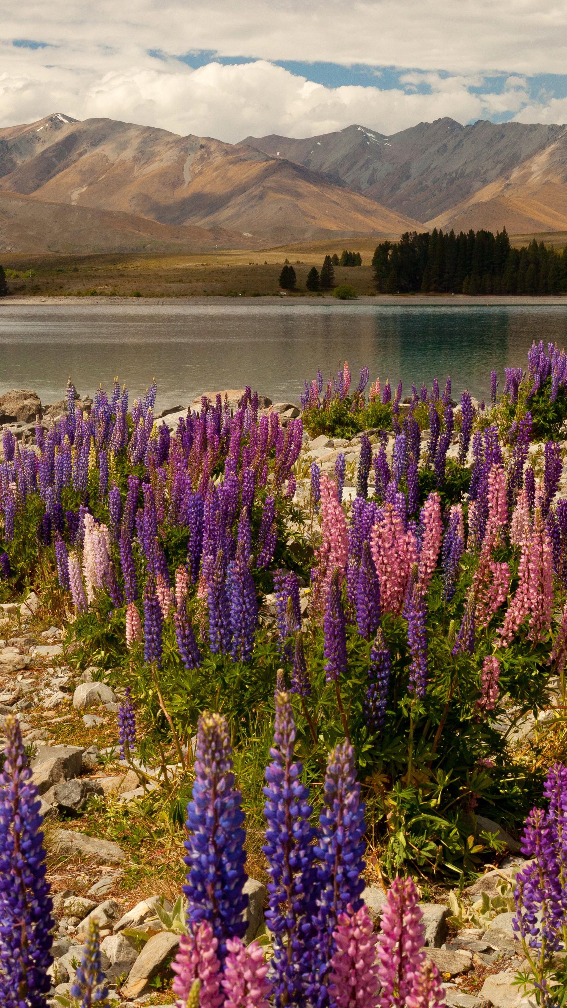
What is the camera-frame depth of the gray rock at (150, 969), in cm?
375.8
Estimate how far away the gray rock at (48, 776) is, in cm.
556.6
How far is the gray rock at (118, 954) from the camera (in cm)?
397.1
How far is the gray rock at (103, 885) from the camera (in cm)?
454.7
